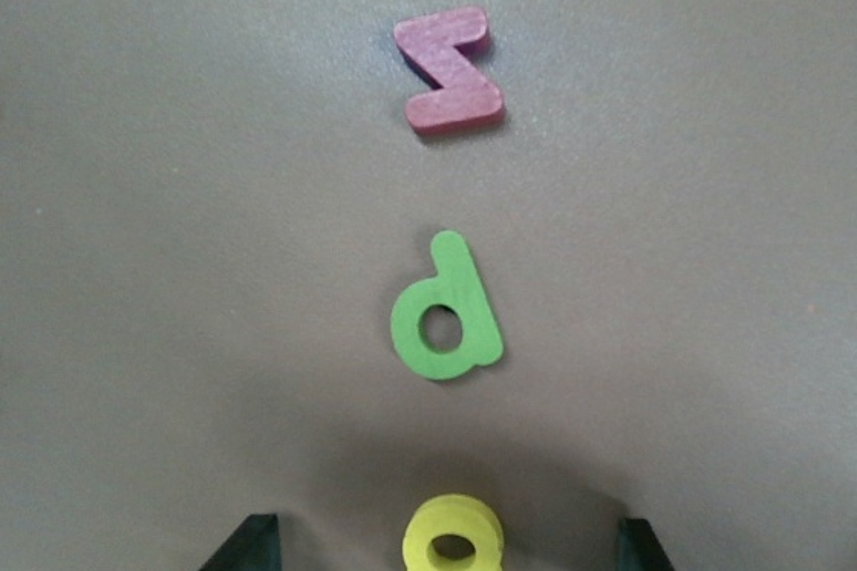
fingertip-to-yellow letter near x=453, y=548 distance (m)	0.013
